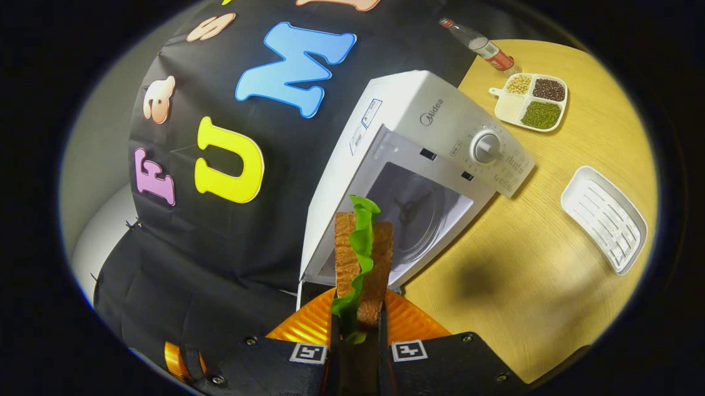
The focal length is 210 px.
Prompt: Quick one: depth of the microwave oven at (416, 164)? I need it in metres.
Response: 0.229 m

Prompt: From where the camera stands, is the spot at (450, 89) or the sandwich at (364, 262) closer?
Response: The sandwich at (364, 262)

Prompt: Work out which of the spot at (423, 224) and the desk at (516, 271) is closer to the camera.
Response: The desk at (516, 271)

